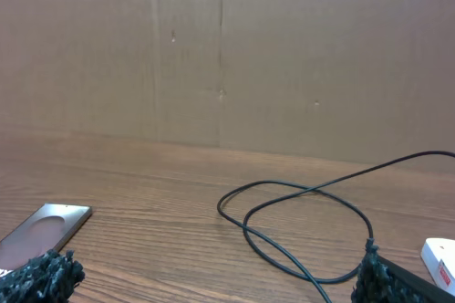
What's the remaining forward stroke to the phone?
~23.1 cm

Is the gripper more to the left than the phone is?
no

